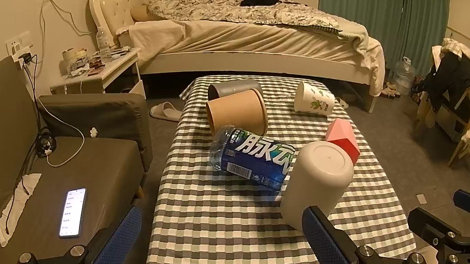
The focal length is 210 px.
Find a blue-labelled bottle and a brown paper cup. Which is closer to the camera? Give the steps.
Blue-labelled bottle: pixel (262, 159), depth ≈ 26.1 cm
Brown paper cup: pixel (243, 110), depth ≈ 32.8 cm
Compare the depths: 26.1 < 32.8
Closer: blue-labelled bottle
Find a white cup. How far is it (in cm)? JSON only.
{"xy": [311, 99], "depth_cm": 40.6}
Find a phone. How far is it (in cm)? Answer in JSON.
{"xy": [71, 221], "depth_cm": 44.0}
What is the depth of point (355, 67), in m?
1.19
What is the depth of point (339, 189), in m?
0.19
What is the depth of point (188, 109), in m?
0.46
